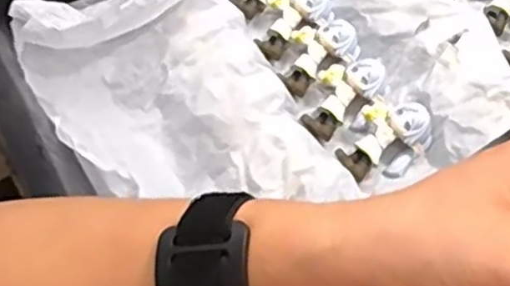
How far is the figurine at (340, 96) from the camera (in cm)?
44.6
